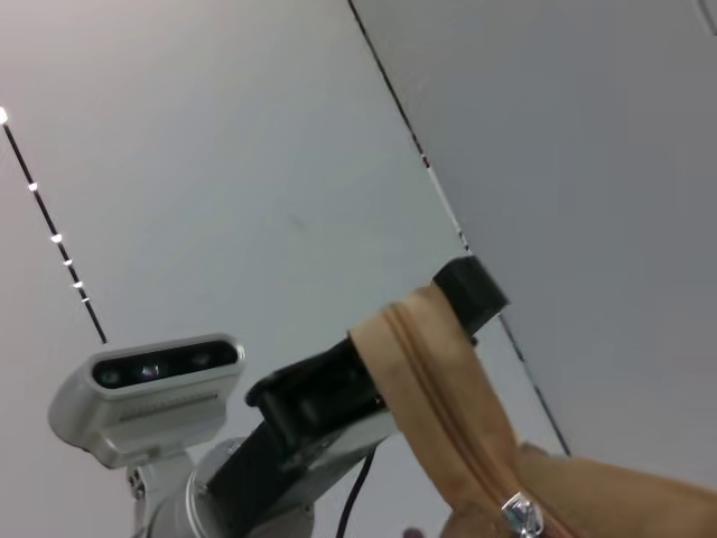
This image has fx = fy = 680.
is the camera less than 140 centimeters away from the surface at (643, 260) Yes
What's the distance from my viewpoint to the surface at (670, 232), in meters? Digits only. 0.599
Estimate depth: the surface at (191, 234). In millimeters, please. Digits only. 728
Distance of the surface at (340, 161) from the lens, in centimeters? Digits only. 78.7
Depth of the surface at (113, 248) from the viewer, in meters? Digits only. 0.705
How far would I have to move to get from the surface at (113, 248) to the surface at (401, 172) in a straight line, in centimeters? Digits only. 33.3
